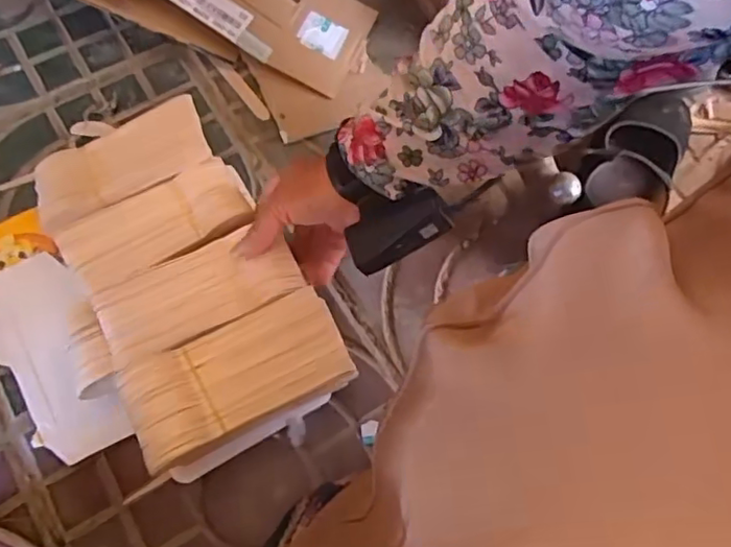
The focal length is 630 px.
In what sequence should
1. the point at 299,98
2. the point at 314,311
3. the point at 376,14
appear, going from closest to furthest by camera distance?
the point at 314,311
the point at 299,98
the point at 376,14

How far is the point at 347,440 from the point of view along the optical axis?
0.558 metres

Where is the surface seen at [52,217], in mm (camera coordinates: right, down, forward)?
(-280, -50, 568)

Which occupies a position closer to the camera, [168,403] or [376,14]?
[168,403]

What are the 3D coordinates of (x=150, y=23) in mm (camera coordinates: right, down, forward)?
(-240, -280, 710)

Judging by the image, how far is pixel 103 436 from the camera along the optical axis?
0.547 m

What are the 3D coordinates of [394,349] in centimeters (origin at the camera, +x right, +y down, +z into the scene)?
(2.7, 7.1, 59.9)

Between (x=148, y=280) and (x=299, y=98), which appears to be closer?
(x=148, y=280)

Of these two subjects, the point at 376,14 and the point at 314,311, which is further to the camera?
the point at 376,14

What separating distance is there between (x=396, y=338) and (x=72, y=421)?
0.298 m

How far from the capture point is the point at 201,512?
1.797 feet

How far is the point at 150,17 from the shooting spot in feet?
2.310

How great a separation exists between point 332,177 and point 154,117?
10.26 inches

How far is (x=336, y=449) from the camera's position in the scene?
0.552m

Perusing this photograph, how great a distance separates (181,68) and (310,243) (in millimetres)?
350

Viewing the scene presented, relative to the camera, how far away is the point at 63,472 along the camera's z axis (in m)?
0.548

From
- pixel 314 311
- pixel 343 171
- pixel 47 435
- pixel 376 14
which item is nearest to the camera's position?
pixel 343 171

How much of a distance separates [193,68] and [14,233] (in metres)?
0.275

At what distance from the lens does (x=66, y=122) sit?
71.5 cm

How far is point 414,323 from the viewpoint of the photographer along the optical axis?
2.005 feet

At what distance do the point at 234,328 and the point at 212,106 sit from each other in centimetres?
34.8

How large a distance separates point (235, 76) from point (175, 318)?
351 mm

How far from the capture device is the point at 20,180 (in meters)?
0.684
